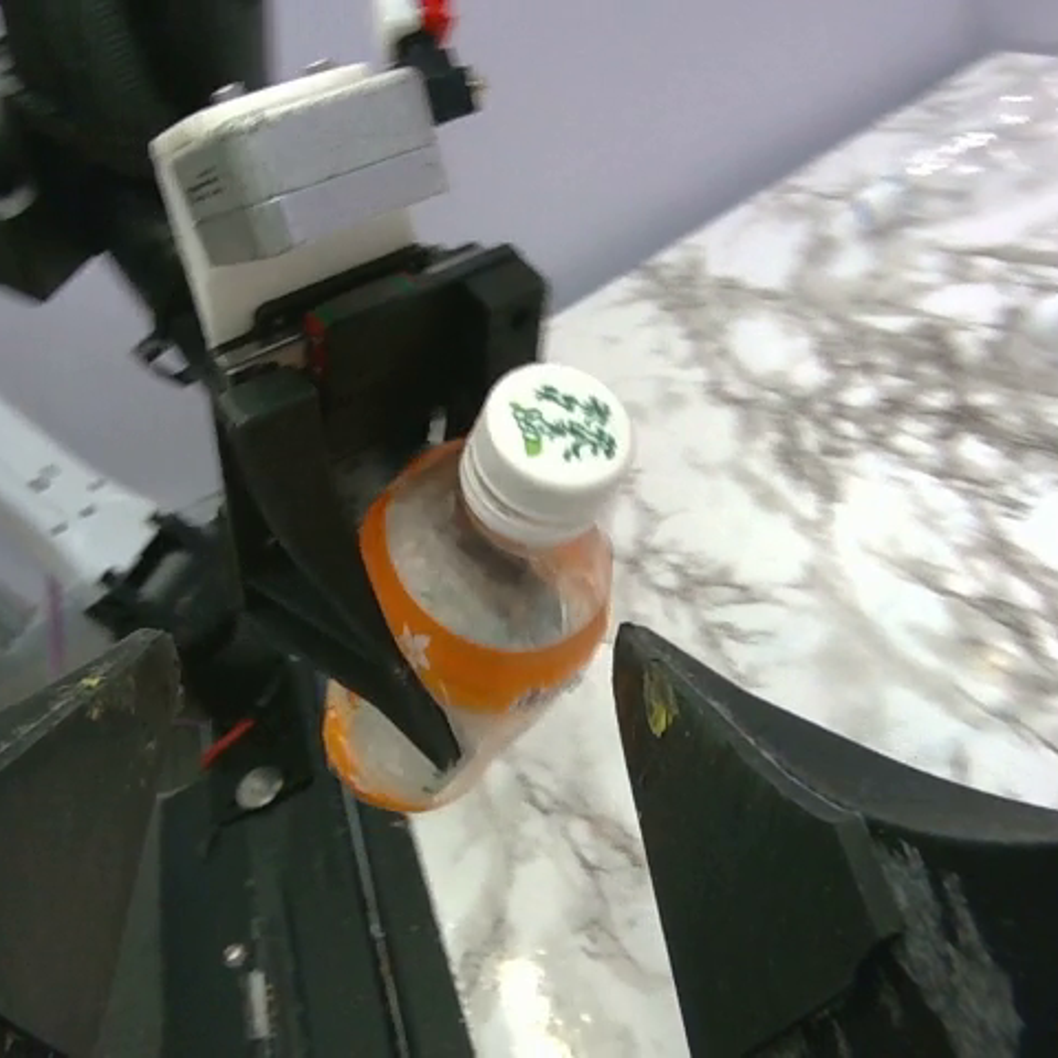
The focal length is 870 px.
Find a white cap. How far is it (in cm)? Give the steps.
Position in the image: (545, 461)
Edges: (505, 538), (587, 375)
Size in pixels = sqrt((587 - 505)^2 + (538 - 375)^2) = 182 px
Actual size ≈ 3.5 cm
Distance = focal length * actual size / size in pixels = 870 * 3.5 / 182 = 16.7 cm
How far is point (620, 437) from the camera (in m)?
0.16
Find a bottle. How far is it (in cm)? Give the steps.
Position in the image: (488, 552)
Edges: (365, 565), (607, 614)
Size in pixels = sqrt((607 - 365)^2 + (614 - 565)^2) = 247 px
Actual size ≈ 5.8 cm
Distance = focal length * actual size / size in pixels = 870 * 5.8 / 247 = 20.4 cm
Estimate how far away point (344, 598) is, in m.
0.22
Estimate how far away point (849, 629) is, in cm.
43.0
